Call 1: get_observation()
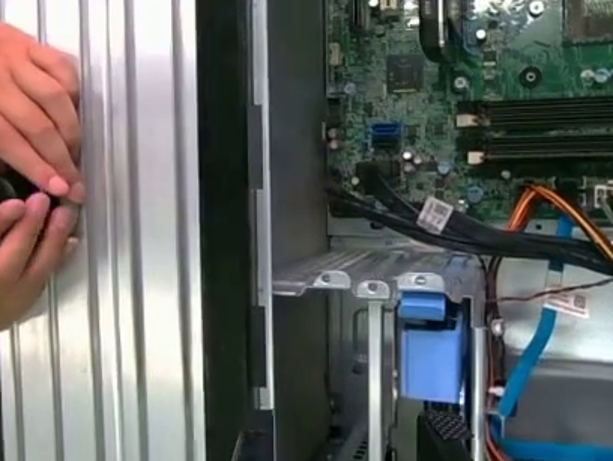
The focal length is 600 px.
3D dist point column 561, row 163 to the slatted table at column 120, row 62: 0.316 m.
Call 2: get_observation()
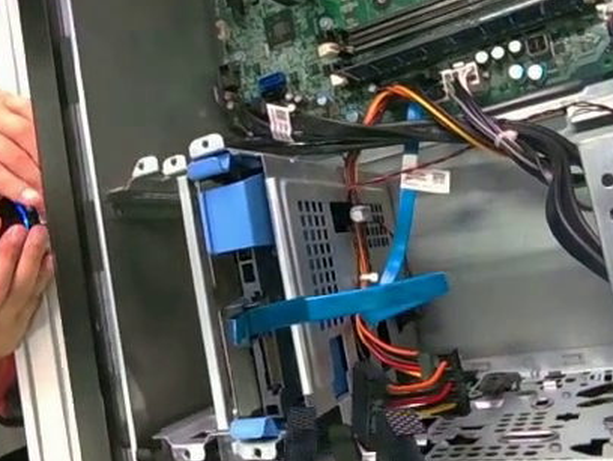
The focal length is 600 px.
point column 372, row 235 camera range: 0.316 m.
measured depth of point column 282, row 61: 0.391 m.
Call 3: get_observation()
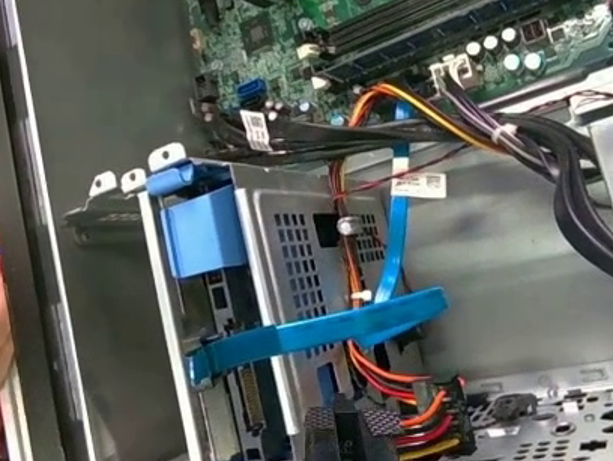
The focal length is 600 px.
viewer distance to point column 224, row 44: 0.379 m.
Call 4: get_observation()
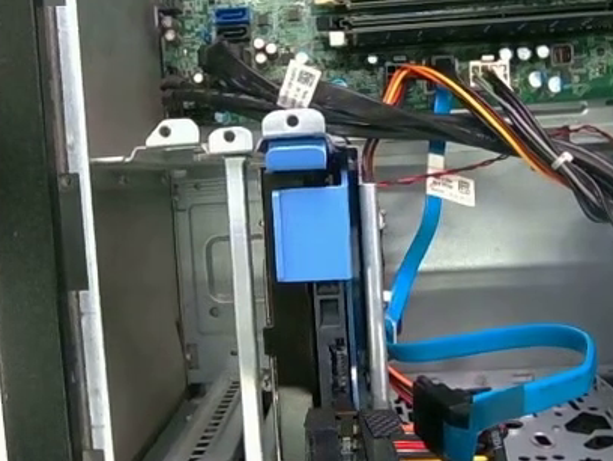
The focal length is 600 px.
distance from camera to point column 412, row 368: 0.337 m.
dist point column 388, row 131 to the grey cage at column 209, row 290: 0.141 m.
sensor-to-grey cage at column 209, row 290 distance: 0.331 m.
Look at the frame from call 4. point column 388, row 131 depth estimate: 0.249 m.
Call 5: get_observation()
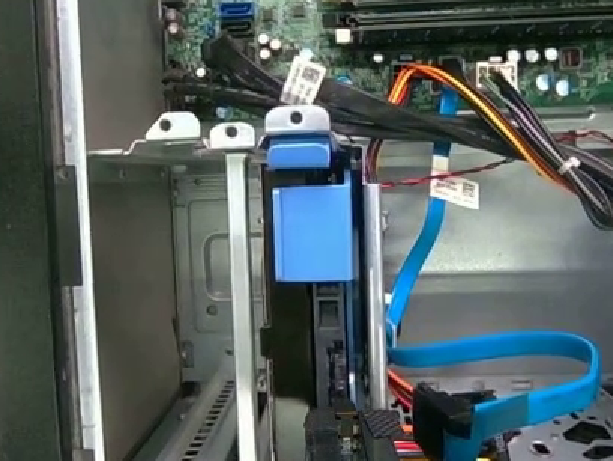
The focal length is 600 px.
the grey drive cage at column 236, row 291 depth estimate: 0.170 m.
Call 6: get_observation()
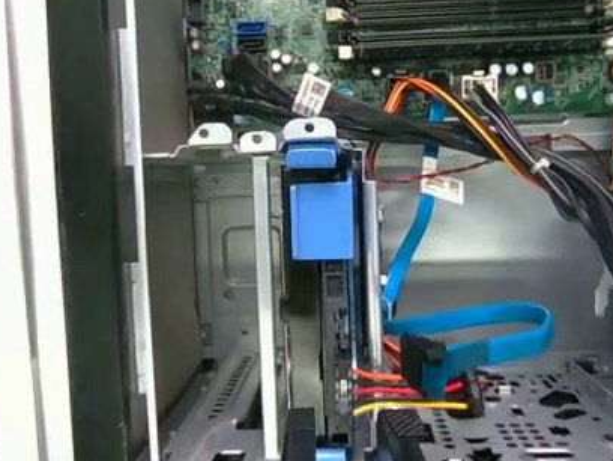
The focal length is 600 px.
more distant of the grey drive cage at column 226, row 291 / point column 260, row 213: The grey drive cage at column 226, row 291.
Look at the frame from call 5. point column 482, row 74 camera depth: 0.271 m.
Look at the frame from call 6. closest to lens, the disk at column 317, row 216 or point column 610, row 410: The disk at column 317, row 216.
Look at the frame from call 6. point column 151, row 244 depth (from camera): 0.275 m.
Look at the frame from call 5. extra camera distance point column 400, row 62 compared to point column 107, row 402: 0.063 m.
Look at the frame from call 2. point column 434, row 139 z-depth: 0.294 m.
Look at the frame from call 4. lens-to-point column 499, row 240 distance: 0.323 m.
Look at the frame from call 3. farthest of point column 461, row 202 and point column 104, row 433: Point column 461, row 202.
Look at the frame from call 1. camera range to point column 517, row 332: 0.362 m.
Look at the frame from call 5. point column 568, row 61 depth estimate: 0.285 m.
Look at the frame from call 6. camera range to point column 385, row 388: 0.210 m.
